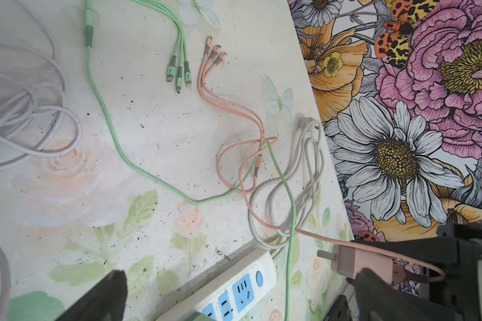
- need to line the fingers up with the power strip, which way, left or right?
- Left.
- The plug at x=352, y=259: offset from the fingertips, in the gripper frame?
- Right 9.7 cm, down 8.7 cm, forward 8.4 cm.
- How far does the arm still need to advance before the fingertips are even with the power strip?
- 12.7 cm.
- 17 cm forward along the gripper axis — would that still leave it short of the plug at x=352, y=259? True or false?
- False.
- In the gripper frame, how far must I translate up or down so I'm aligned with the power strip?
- Down 20.3 cm.
